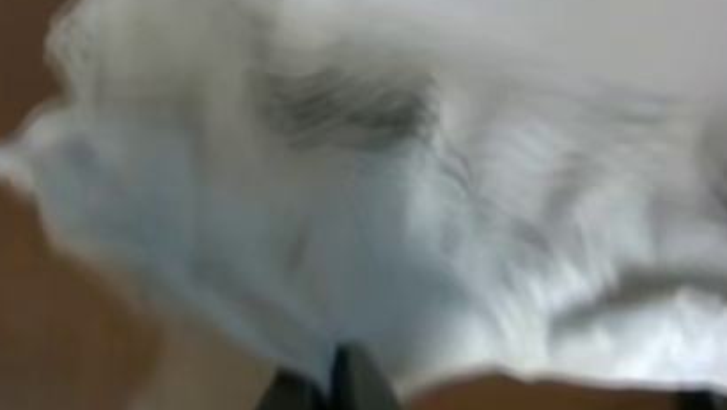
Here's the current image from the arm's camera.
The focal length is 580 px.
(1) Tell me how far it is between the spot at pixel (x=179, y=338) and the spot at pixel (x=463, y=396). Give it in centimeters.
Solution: 28.6 cm
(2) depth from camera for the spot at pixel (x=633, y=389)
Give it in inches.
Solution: 27.2 in
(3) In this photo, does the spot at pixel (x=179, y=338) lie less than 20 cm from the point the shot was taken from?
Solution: no
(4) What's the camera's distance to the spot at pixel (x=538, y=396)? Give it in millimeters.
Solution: 628 mm
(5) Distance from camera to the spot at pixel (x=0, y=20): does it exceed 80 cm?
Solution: no
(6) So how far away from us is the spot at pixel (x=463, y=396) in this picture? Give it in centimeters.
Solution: 58.9 cm
